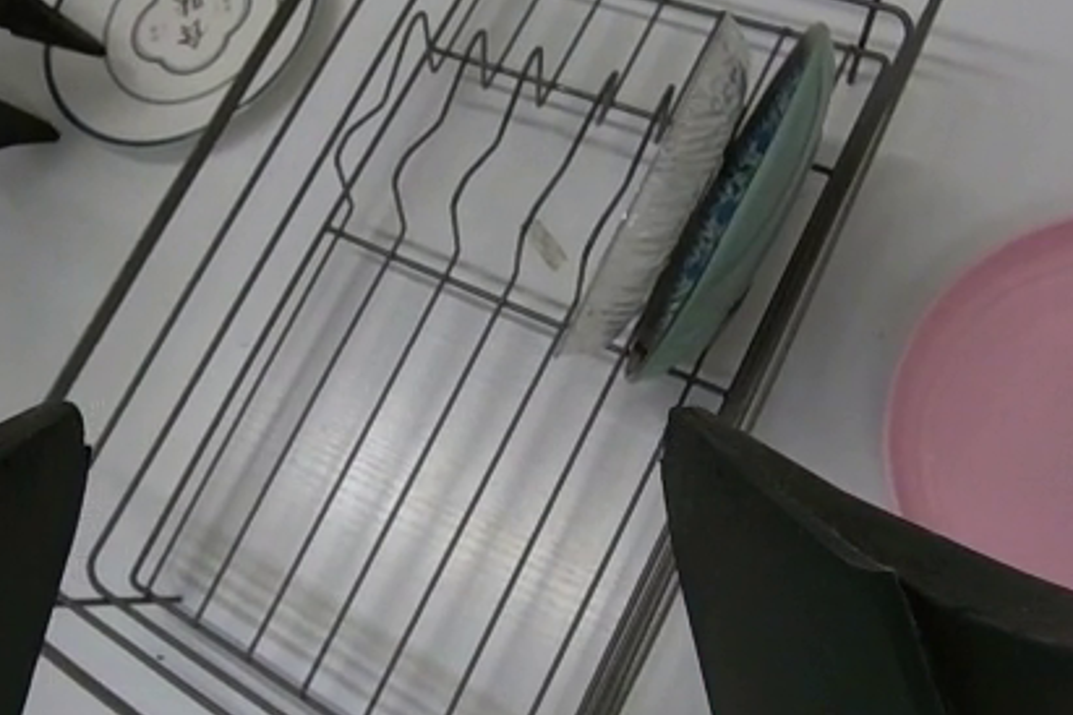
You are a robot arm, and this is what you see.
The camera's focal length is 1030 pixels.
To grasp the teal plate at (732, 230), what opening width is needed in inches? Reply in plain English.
Looks like 1.1 in.
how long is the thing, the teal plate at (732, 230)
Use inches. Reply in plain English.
Approximately 5.1 in.
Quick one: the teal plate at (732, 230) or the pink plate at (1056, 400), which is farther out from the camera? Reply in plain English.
The pink plate is the farther one.
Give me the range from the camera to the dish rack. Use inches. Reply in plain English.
About 17.9 in from the camera.
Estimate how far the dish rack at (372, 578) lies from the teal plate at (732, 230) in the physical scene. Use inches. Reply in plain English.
approx 9.0 in
